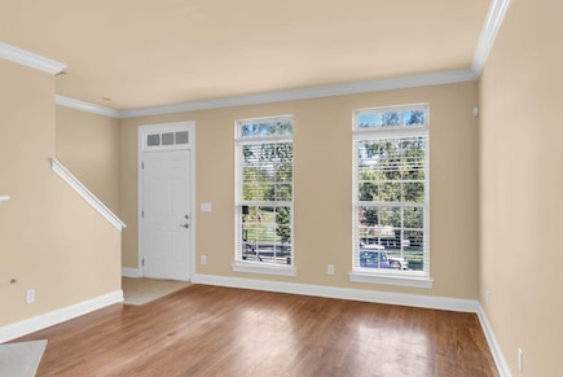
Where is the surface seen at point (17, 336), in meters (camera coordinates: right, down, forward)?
(-2.42, 1.35, 3.51)

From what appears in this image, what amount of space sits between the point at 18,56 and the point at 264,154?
10.2 ft

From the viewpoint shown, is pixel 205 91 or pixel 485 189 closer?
pixel 485 189

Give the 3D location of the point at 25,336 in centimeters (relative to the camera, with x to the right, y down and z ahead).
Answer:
(-237, 136, 355)

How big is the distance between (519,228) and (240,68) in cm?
301

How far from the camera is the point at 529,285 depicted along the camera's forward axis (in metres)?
2.26

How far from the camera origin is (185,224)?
6041 mm

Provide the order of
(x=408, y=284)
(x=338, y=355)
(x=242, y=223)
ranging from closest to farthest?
(x=338, y=355) < (x=408, y=284) < (x=242, y=223)

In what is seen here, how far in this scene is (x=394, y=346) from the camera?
3566 millimetres

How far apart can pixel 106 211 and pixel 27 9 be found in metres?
2.35

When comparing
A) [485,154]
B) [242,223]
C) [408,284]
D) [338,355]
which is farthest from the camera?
[242,223]

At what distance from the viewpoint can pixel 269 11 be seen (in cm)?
299

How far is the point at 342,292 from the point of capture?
516 cm

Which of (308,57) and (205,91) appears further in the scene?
(205,91)

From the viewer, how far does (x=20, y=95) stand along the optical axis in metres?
3.67

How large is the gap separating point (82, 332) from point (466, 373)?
3286 mm

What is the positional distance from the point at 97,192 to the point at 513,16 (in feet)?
18.1

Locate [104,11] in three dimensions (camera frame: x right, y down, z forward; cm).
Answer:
(-129, -129, 289)

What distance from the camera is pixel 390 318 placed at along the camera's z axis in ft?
14.4

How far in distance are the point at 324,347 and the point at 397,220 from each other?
208 cm

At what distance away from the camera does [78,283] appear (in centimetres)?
420

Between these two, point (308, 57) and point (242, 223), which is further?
point (242, 223)

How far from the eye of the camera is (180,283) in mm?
5908
